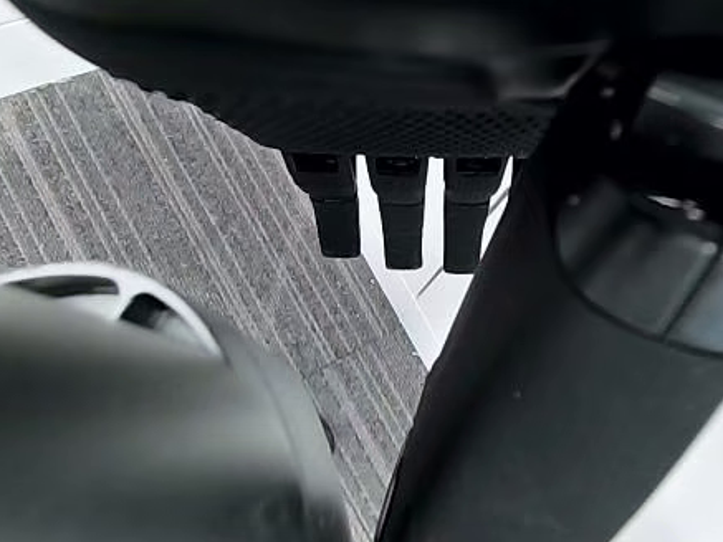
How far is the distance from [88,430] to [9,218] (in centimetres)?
67.6

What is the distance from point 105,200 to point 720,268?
702 mm

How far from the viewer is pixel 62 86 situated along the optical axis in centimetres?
68.2

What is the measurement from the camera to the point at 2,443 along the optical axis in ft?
0.238

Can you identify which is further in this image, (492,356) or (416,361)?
(416,361)

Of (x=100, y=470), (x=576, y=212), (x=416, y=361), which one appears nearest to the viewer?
(x=576, y=212)

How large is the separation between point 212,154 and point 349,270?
0.740ft

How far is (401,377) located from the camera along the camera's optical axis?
0.607 m

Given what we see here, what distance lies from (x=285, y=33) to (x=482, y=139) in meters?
0.035

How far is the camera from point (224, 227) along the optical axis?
0.651 meters

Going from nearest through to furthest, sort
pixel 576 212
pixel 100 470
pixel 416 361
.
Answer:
pixel 576 212, pixel 100 470, pixel 416 361

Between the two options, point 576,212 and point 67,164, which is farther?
point 67,164

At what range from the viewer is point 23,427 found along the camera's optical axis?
77 millimetres

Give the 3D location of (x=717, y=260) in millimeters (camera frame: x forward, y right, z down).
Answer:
(40, 32, -1)

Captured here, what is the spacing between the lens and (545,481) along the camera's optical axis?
0.191 ft

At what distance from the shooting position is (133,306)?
14.7cm

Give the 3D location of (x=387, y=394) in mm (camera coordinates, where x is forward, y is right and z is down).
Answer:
(599, 33, 150)

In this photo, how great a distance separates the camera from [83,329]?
0.086 m

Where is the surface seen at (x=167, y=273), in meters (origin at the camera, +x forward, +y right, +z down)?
(0.634, -0.225, 0.004)

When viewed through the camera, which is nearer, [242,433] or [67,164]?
[242,433]

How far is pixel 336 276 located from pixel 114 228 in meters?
0.262

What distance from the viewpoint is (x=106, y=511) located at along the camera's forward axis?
72 millimetres

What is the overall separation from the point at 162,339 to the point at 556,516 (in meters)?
0.071
